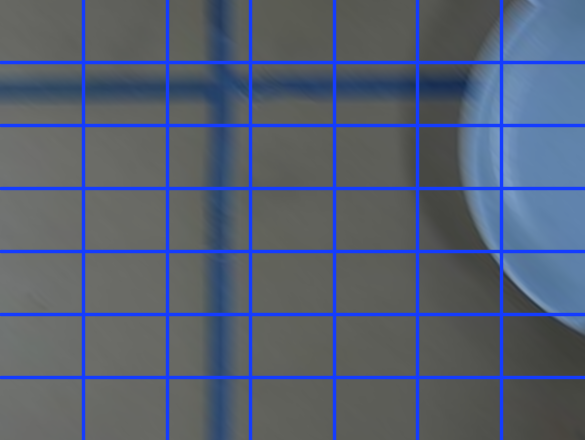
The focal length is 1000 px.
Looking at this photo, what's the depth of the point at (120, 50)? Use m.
The camera is separated from the point at (120, 50) by 0.484 meters.
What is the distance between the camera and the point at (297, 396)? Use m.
Relative to the camera, the point at (297, 396) sits at a depth of 0.533 meters.
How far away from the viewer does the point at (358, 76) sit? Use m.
The point at (358, 76) appears at a camera distance of 0.499 meters.
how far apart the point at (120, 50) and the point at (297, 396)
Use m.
Taking depth into account, the point at (120, 50) and the point at (297, 396) are 0.200 meters apart.
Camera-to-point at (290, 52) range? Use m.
The camera sees the point at (290, 52) at a depth of 0.493 meters.
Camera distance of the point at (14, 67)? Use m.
The distance between the camera and the point at (14, 67) comes out to 0.481 meters.
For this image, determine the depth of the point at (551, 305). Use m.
The point at (551, 305) appears at a camera distance of 0.510 meters.
